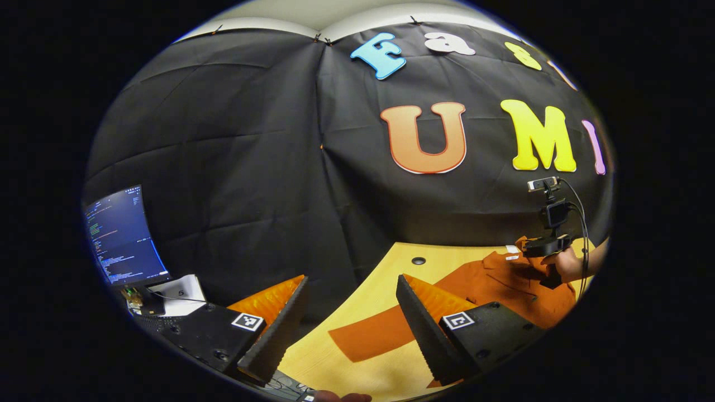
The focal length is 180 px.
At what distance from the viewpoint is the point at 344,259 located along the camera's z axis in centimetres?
69.6

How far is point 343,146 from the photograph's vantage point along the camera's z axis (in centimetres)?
64.2

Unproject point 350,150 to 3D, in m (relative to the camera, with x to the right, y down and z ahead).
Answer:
(-0.023, -0.224, 0.637)

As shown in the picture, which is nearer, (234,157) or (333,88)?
(234,157)

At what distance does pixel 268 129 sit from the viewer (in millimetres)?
506

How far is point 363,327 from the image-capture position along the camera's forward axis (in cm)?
28.3

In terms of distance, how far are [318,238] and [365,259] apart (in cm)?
23.7

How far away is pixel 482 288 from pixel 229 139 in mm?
879

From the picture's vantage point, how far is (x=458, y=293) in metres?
0.34

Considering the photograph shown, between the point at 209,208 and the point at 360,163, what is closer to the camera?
the point at 209,208

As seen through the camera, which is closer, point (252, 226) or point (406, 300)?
point (406, 300)

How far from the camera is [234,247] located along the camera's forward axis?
0.44 m

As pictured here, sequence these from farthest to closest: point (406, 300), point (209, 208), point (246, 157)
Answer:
point (246, 157)
point (209, 208)
point (406, 300)

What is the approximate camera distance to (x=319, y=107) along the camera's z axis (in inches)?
24.96

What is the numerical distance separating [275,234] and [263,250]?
0.07 meters

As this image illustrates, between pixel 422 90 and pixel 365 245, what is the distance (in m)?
0.74

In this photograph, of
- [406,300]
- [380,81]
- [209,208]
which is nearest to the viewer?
[406,300]

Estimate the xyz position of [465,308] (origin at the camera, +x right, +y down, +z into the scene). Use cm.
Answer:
(6.5, 7.2, 7.5)

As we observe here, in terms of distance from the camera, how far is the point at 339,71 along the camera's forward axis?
1.931 ft

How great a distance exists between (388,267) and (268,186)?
480mm

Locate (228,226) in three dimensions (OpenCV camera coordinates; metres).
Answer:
(-0.387, 0.080, 0.434)

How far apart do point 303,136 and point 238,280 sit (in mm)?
617

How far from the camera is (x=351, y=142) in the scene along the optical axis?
632mm
